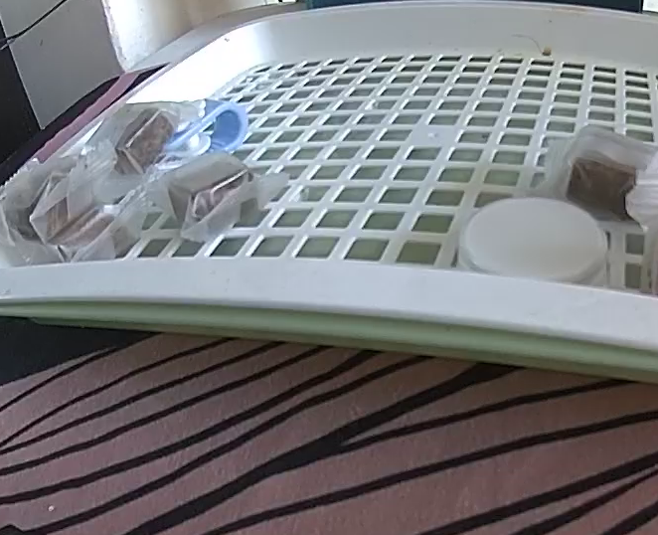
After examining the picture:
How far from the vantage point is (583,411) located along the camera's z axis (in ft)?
0.433

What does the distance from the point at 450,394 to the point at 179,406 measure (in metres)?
0.075

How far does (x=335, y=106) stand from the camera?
0.279 metres

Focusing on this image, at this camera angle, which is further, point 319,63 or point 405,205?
point 319,63

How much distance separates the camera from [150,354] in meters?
0.184

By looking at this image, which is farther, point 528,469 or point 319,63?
point 319,63

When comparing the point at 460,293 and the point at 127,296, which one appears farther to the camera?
the point at 127,296

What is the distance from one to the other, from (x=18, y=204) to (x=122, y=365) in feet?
0.241

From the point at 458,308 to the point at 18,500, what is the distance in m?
0.134

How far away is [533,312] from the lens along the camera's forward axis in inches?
4.32

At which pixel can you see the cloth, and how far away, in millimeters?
(508, 521), 114 millimeters

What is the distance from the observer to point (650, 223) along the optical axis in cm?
14.7

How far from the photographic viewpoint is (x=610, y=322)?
104 mm

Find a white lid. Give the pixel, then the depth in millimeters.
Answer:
(533,243), 148 millimeters

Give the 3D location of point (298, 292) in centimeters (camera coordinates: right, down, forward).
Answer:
(-0.6, 0.5, 12.7)

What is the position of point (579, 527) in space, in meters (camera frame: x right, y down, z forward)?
(0.051, 0.053, 0.109)

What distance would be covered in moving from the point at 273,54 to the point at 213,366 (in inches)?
9.60

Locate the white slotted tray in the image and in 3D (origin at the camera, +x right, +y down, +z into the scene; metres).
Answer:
(407, 308), at (0.015, 0.008, 0.117)

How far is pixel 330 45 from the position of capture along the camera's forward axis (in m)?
0.345

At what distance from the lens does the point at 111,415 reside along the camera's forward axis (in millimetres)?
169
